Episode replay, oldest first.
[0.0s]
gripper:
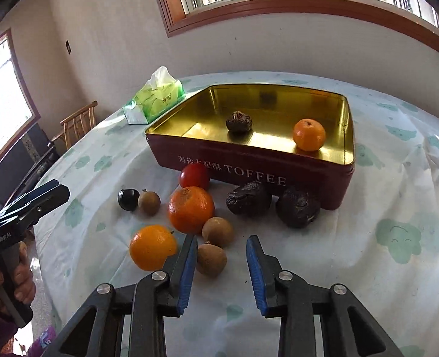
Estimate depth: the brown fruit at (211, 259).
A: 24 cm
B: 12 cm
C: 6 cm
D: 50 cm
B
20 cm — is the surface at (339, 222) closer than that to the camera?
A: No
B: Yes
B
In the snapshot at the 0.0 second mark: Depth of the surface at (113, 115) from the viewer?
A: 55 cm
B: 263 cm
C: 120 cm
A
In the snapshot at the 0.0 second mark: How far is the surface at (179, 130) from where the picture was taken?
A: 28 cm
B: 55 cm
A
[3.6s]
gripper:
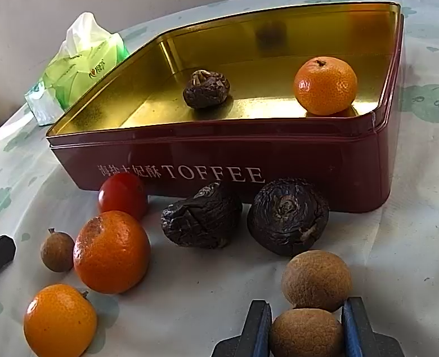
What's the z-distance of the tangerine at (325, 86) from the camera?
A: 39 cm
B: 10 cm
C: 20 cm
C
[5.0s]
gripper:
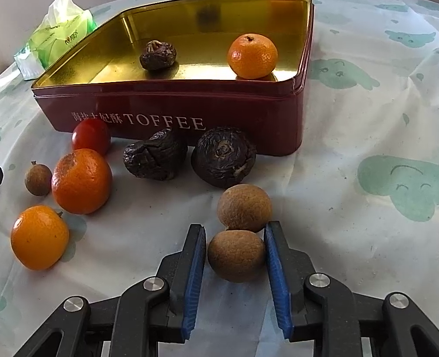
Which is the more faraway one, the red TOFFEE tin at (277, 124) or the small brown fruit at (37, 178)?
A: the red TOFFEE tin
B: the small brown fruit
B
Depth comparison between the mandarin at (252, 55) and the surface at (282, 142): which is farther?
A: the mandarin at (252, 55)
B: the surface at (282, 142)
A
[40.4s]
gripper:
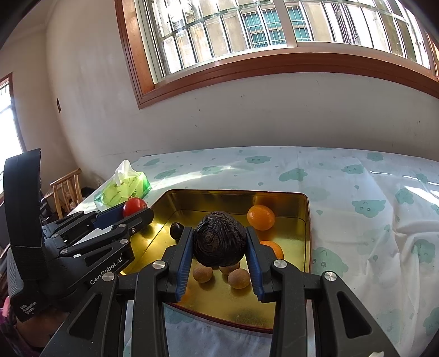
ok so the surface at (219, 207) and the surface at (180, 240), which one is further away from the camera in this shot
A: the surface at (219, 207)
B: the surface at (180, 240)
A
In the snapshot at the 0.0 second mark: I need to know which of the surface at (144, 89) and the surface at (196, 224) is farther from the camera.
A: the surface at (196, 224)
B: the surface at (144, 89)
B
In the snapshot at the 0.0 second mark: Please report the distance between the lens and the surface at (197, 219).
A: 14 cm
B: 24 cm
A
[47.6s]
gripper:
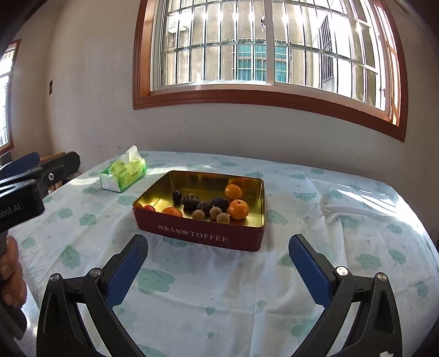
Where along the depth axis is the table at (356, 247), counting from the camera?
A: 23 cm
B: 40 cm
A
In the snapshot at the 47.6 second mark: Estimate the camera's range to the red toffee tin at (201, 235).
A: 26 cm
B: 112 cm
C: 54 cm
A
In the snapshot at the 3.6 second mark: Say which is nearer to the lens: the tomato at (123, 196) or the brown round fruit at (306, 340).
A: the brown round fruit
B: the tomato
A
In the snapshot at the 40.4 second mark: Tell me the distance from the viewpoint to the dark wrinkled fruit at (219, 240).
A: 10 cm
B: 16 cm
A
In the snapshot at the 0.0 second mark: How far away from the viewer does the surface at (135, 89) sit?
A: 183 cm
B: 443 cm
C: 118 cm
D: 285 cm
C
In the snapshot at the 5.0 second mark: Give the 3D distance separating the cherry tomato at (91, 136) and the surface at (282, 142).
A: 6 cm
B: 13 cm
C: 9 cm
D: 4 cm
B
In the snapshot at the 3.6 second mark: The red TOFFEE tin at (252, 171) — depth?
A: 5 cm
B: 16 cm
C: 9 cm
B
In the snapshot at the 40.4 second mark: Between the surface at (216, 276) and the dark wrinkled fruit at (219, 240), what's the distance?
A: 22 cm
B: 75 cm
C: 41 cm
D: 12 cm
D
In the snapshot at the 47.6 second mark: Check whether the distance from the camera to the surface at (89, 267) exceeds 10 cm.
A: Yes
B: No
A
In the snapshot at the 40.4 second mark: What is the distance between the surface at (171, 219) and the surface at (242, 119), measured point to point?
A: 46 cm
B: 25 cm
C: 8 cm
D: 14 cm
A
